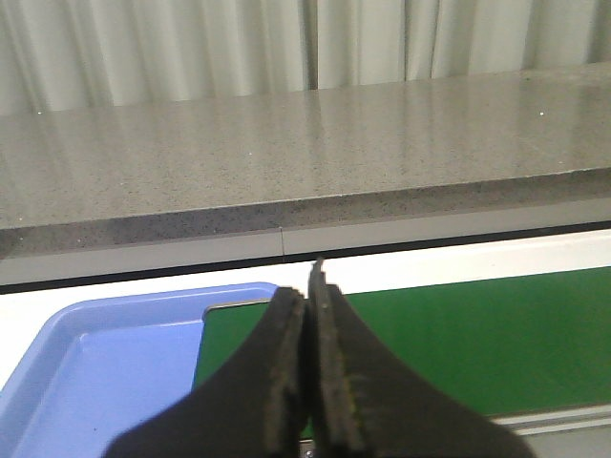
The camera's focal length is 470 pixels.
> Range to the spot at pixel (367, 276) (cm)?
59.8 centimeters
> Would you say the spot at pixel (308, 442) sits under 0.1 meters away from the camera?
No
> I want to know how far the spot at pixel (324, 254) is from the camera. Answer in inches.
25.4 inches
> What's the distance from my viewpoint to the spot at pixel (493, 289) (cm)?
44.0 centimeters
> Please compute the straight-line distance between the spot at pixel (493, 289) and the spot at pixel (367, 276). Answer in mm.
186 millimeters
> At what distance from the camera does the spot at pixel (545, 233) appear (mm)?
656 millimeters
